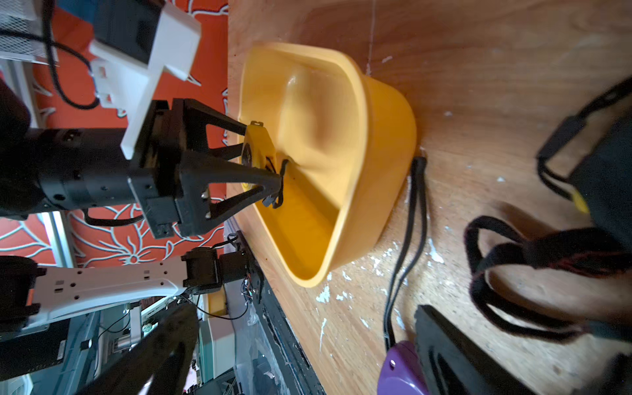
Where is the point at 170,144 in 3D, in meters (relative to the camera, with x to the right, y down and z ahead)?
(-0.099, -0.032, 0.158)

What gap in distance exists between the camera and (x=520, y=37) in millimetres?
109

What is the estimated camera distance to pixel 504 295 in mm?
121

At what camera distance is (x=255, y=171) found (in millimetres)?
177

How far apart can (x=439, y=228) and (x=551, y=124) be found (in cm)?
7.4

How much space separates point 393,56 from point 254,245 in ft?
1.42

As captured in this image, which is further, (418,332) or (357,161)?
(357,161)

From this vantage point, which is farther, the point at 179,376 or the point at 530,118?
the point at 530,118

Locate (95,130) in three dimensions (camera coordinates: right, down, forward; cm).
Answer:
(-16.2, -4.4, 16.7)

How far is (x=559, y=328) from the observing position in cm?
9.9

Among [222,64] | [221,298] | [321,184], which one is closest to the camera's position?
[321,184]

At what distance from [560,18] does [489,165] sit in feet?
0.21

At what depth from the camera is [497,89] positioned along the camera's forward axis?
0.12 meters

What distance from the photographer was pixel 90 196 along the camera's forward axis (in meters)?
0.16

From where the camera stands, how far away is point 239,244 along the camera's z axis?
22.90 inches

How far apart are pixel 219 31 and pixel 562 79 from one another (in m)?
0.75

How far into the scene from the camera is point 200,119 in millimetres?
195

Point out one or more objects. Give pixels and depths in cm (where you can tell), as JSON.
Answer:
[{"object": "black strap", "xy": [284, 169]}, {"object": "tape measure", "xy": [255, 144], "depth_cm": 19.9}]
